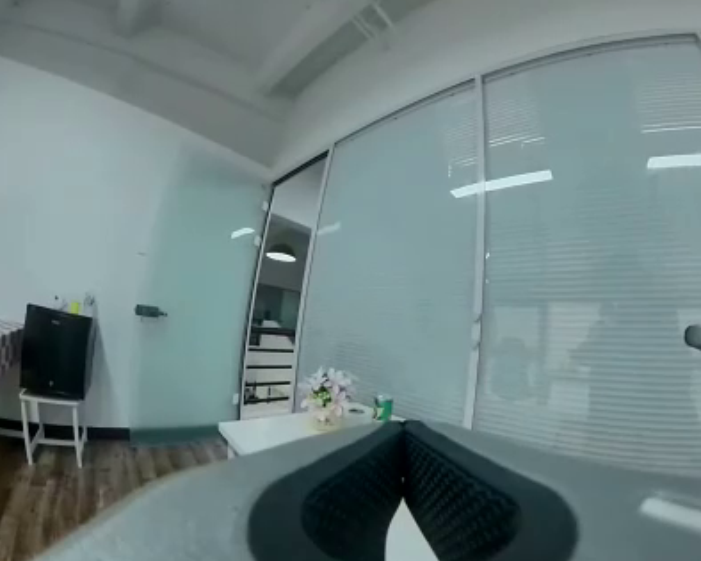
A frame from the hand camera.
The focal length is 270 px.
Estimate depth: the point at (344, 280). Give it in meters.
Answer: 1.48 m
Estimate depth: the point at (572, 280). Give it in meters.
Answer: 0.68 m
Estimate depth: the point at (378, 118). Give it in meters.
Answer: 1.59 m
Estimate depth: the point at (269, 280). Give it in meters.
Answer: 2.66 m
